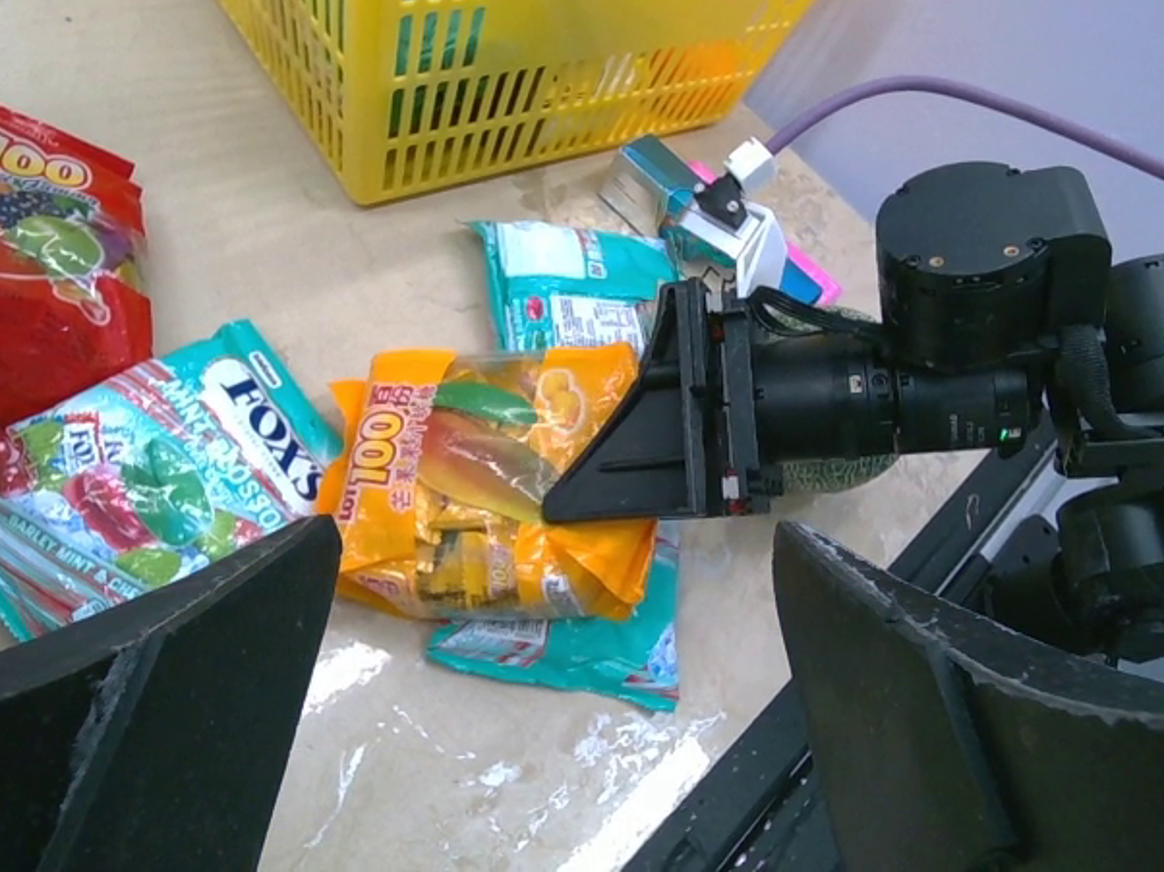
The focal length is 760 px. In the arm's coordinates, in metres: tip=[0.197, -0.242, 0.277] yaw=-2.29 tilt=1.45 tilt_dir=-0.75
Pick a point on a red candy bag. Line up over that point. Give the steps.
Red candy bag: at (55, 306)
Where the gripper would land: (406, 765)
Offset right in the image ≈ -0.193 m
Offset up in the image ≈ 0.173 m
Image right, in the arm's axes = (cos(yaw), sin(yaw)) = (cos(-2.29), sin(-2.29)) = (-0.659, -0.752)
Image up, in the arm's axes = (-sin(yaw), cos(yaw)) = (0.752, -0.659)
Move = offset right · image right + offset up · image up = -0.193 · (-0.659, -0.752) + 0.173 · (0.752, -0.659) = (0.257, 0.031) m
Target = tip + move = (0.197, -0.242) + (0.257, 0.031) = (0.454, -0.211) m
Length of the move = √(0.257² + 0.031²) = 0.259 m
Lined up already (within 0.02 m)? 0.259 ≥ 0.02, so no
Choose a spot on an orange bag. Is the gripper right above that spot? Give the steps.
Orange bag: at (459, 445)
Where the gripper would land: (406, 765)
Offset right in the image ≈ -0.001 m
Offset up in the image ≈ 0.128 m
Image right, in the arm's axes = (cos(yaw), sin(yaw)) = (cos(-2.29), sin(-2.29)) = (-0.659, -0.752)
Image up, in the arm's axes = (-sin(yaw), cos(yaw)) = (0.752, -0.659)
Move = offset right · image right + offset up · image up = -0.001 · (-0.659, -0.752) + 0.128 · (0.752, -0.659) = (0.097, -0.084) m
Target = tip + move = (0.197, -0.242) + (0.097, -0.084) = (0.294, -0.326) m
Length of the move = √(0.097² + (-0.084)²) = 0.128 m
Lined up (within 0.02 m)? 0.128 ≥ 0.02, so no
